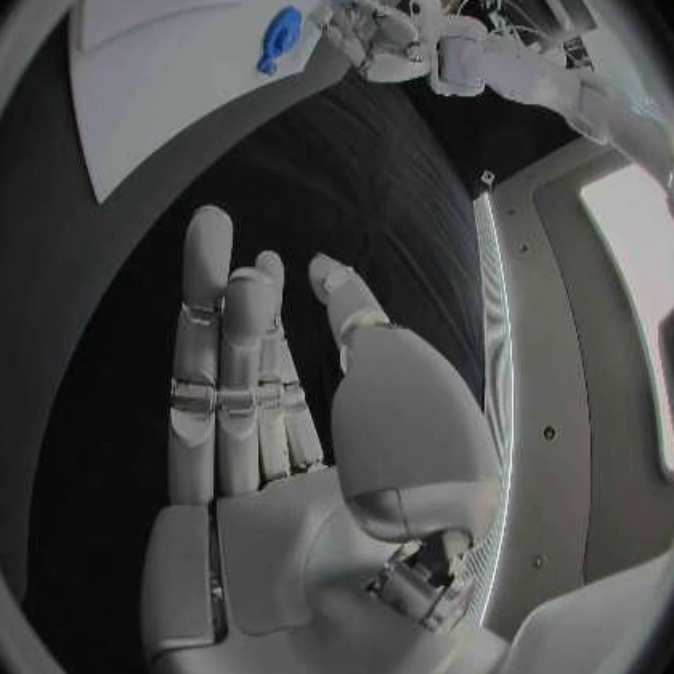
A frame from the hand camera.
Estimate the camera's range to the point at (x=456, y=278). Answer in feet. From where the picture was taken, the point at (x=456, y=278) is about 4.9 ft away.
please estimate depth for the point at (x=495, y=341)
Answer in feet. The scene depth at the point at (x=495, y=341) is 5.7 ft.
Is it the point at (x=434, y=316) or the point at (x=499, y=341) that's farther from the camera? Ranking the point at (x=434, y=316) and the point at (x=499, y=341) by depth, the farther comes out as the point at (x=499, y=341).
Depth of the point at (x=438, y=292) from the viewer, in feet? The z-distance from the camera to the point at (x=438, y=292) is 4.1 ft.
How far is the point at (x=459, y=280) from where the picture was taken, in feet? The point at (x=459, y=280) is at a depth of 5.1 ft.
How distant is the point at (x=438, y=292) from the point at (x=499, y=341), in feet? The actual distance between the point at (x=499, y=341) and the point at (x=438, y=292) is close to 3.4 ft.
How much distance separates the camera from the point at (x=490, y=389), in feet? The image puts the point at (x=490, y=389) at a depth of 5.1 ft.
